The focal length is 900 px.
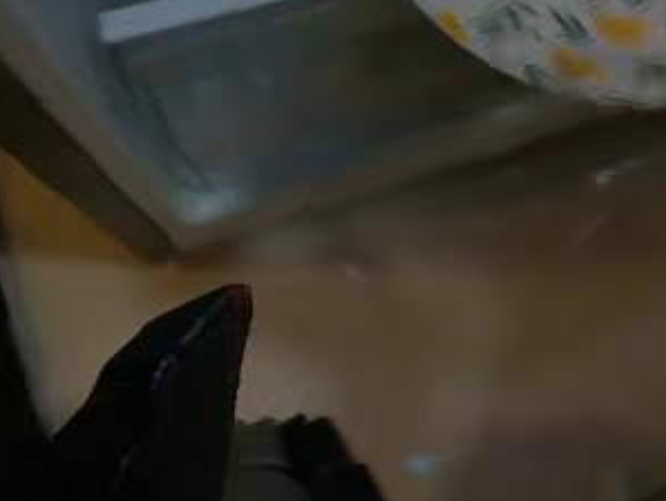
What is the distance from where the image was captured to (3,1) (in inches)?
7.58

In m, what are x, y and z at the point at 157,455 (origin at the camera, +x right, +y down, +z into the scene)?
(-0.015, 0.018, 0.081)

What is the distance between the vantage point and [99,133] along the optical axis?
0.271 meters

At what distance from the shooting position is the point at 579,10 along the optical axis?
244 mm

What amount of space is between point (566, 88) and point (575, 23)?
21mm

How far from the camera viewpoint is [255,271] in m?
0.507

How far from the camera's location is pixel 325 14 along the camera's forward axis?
0.269 m

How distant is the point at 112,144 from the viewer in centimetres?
28.4

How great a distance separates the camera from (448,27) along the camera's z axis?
0.239m

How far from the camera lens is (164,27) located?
10.00 inches

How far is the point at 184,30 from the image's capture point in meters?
0.257

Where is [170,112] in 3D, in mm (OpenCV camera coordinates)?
(-54, -47, 312)

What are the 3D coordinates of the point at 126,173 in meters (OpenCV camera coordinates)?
(-0.069, -0.026, 0.314)
